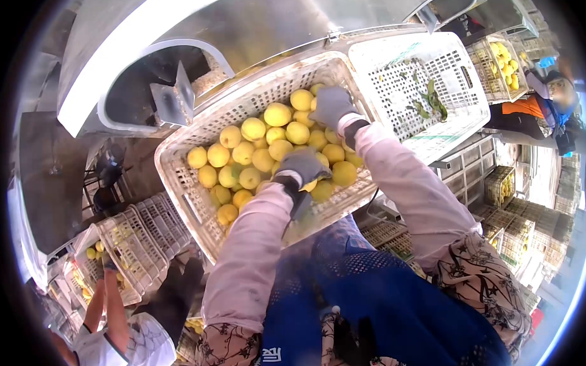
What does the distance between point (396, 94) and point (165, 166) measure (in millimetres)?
829

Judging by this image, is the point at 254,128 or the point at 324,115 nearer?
the point at 324,115

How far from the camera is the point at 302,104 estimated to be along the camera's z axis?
524 mm

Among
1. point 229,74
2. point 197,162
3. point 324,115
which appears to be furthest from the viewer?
point 197,162

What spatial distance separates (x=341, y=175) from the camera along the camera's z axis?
52.1cm

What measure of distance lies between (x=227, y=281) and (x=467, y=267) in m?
0.297

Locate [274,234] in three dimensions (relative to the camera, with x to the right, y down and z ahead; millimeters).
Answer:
(-31, 88, 322)

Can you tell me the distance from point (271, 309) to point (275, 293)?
0.101 feet

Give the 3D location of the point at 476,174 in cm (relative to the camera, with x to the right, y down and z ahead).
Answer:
(181.1, -9.6, 128.0)

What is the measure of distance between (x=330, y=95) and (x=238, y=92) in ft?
0.699

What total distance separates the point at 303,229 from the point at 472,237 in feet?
1.178

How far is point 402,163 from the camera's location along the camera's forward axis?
0.281 m

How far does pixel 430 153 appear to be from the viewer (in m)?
0.432

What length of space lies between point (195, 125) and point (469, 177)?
2119mm

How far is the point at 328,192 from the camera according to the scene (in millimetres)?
538

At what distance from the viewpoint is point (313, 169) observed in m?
0.429

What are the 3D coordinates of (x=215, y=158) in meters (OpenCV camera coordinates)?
(-0.236, -0.075, 0.551)

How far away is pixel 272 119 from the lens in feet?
1.789

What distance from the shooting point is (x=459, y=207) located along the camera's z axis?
0.190 meters

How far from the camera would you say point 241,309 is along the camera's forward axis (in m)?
0.194

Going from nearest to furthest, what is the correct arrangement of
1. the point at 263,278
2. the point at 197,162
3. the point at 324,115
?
the point at 263,278 → the point at 324,115 → the point at 197,162
